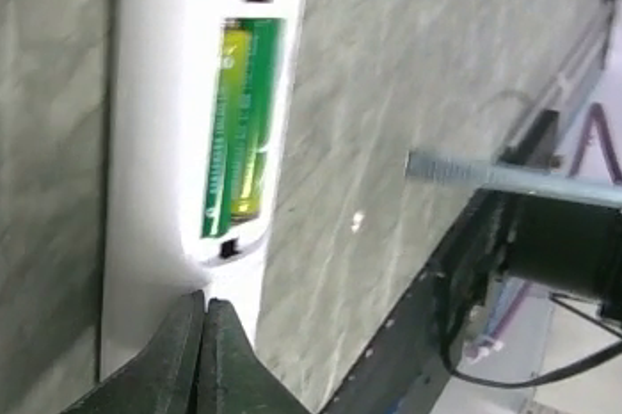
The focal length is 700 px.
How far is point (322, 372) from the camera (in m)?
0.275
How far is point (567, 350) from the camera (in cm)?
95.2
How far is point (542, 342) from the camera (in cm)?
82.9
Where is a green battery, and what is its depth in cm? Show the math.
Pixel: (235, 39)
Edge pixels: (213, 236), (238, 26)
Span in the image = √((238 - 213)² + (236 - 26)²) = 211 px
True span ≈ 4.3 cm
Distance from the camera = focal length × true span / span in the image = 700 × 4.3 / 211 = 14.3 cm
